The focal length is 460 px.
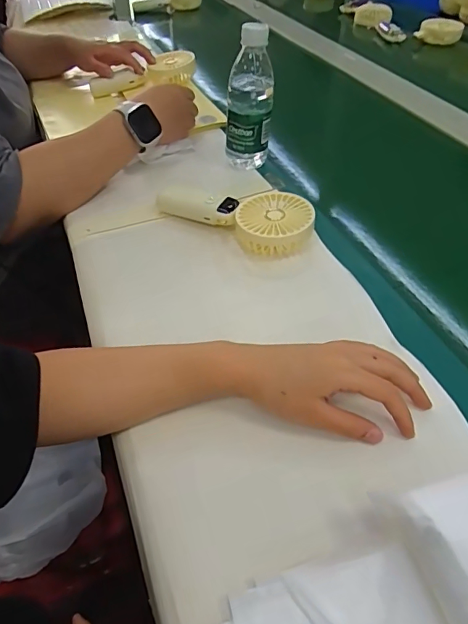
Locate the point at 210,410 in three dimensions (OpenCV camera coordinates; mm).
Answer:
(-20, 82, 386)

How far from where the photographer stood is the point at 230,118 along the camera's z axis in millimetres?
601

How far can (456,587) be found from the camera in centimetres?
24.5

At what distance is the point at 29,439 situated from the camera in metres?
0.338

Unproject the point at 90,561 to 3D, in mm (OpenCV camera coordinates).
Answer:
(-187, 325, 599)

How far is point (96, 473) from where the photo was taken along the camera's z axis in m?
0.550

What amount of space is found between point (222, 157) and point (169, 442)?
0.432m

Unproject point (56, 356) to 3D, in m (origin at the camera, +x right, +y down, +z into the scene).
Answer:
(-0.146, 0.036, 0.370)

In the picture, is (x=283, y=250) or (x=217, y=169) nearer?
(x=283, y=250)

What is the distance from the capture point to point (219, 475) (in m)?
0.359

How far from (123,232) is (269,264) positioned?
7.31 inches

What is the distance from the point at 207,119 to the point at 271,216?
0.299 m

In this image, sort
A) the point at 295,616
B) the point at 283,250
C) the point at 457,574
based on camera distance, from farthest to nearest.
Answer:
the point at 283,250 → the point at 295,616 → the point at 457,574

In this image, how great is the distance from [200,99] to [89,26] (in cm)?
68.8

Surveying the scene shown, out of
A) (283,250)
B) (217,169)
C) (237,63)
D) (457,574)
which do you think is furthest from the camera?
(217,169)

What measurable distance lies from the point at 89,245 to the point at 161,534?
1.107 ft

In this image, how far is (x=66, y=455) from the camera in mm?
583

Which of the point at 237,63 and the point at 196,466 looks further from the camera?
the point at 237,63

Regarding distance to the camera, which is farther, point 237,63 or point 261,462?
point 237,63

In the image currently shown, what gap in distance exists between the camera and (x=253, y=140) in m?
0.609

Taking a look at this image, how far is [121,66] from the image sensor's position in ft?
2.661

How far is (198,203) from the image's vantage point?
53.7cm

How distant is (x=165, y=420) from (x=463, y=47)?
3.631 feet
